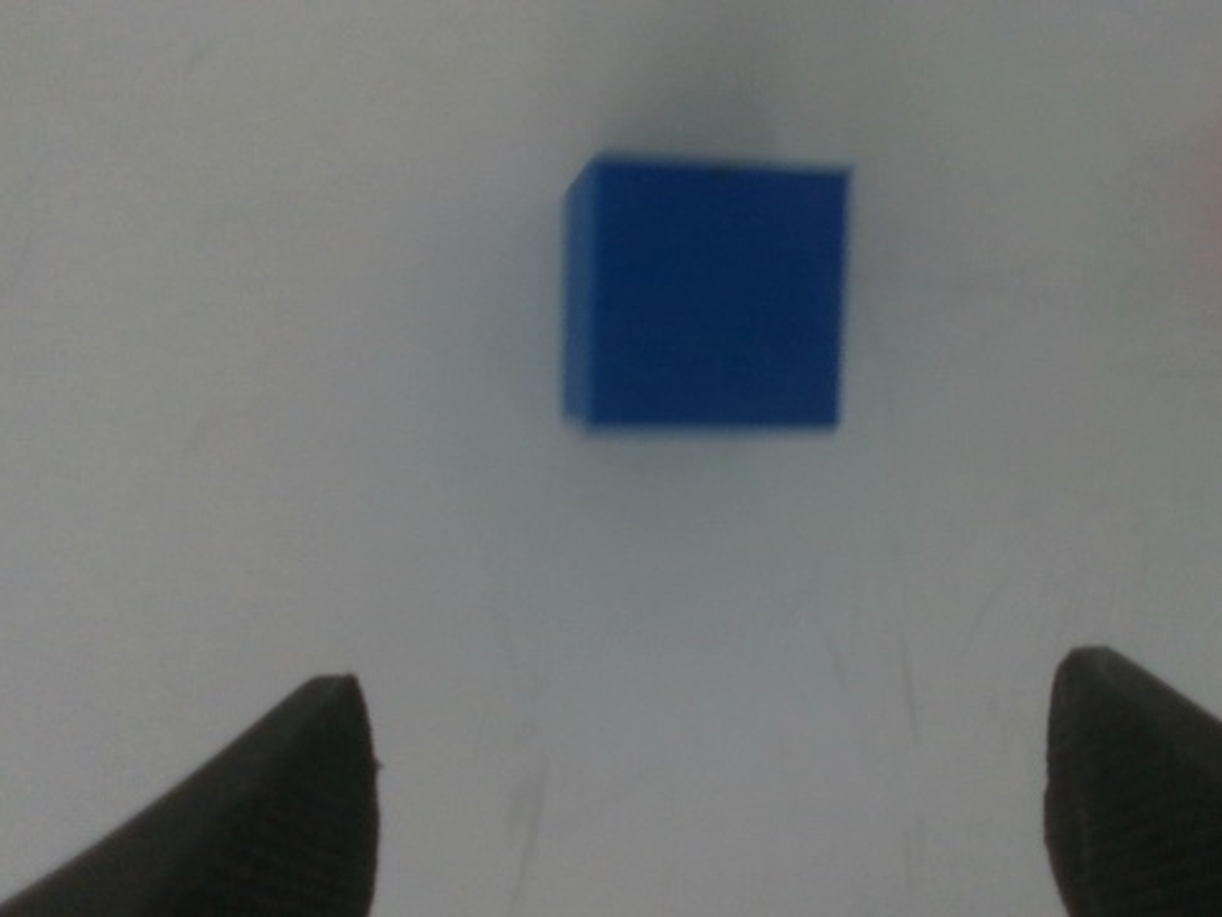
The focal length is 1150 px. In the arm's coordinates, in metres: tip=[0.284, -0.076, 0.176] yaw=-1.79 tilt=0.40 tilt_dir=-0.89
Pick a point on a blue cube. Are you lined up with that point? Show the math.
Blue cube: at (703, 240)
Spot straight below the gripper: (537, 563)
Error right in the picture ≈ 0.030 m
Error up in the picture ≈ 0.068 m
Picture right, in the arm's axes = (cos(yaw), sin(yaw)) = (cos(-1.79), sin(-1.79)) = (-0.217, -0.976)
Picture up, in the arm's axes = (-sin(yaw), cos(yaw)) = (0.976, -0.217)
Move = error right × picture right + error up × picture up = 0.030 × (-0.217, -0.976) + 0.068 × (0.976, -0.217) = (0.060, -0.044) m
Goal = tip + move = (0.284, -0.076) + (0.060, -0.044) = (0.344, -0.120) m
Length of the move = √(0.060² + (-0.044)²) = 0.074 m
Lined up (within 0.02 m)? 0.074 ≥ 0.02, so no
